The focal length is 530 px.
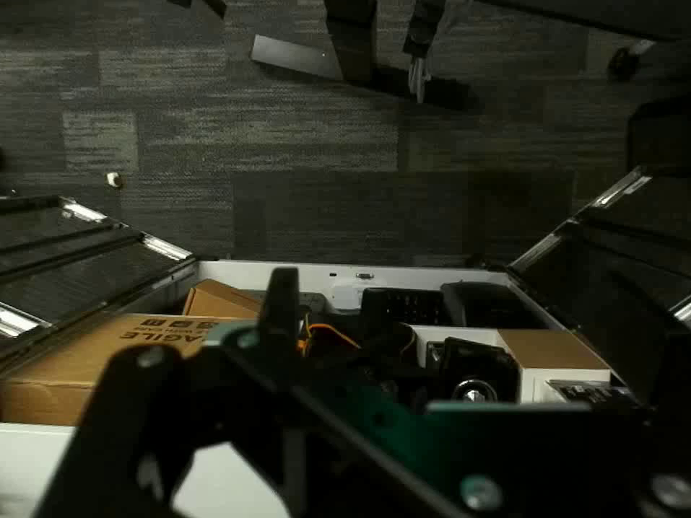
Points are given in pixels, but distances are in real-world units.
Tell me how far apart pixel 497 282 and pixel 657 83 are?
742 mm

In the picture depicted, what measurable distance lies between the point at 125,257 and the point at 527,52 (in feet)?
4.148

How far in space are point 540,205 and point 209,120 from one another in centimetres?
105.5

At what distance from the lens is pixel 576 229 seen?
4.644ft

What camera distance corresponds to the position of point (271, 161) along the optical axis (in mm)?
1665

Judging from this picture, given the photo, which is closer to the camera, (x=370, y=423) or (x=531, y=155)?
(x=370, y=423)

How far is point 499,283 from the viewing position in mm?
1473

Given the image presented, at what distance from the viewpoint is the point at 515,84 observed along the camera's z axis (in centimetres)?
157.2

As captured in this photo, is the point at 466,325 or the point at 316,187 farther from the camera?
the point at 316,187

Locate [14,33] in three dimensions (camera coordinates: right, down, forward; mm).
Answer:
(-1046, -714, 1686)

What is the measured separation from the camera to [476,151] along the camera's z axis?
1.603 m

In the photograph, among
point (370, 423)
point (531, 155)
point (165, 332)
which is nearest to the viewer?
point (370, 423)

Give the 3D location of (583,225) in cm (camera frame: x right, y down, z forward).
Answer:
(63.5, -9.0, 140.9)

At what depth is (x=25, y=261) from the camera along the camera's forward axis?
106.3 centimetres

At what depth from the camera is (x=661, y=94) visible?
153.0 centimetres

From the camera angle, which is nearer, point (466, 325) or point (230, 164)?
point (466, 325)

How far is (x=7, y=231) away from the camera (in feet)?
3.862

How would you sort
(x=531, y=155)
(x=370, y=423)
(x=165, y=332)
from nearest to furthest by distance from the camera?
(x=370, y=423)
(x=165, y=332)
(x=531, y=155)

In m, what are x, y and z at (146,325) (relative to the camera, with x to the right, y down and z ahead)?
(-0.375, 0.126, 1.002)

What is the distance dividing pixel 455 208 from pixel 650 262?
2.189ft

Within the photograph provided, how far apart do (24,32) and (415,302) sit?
148.9cm

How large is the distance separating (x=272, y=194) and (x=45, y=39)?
86.7 cm

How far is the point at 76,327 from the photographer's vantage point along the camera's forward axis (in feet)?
3.017
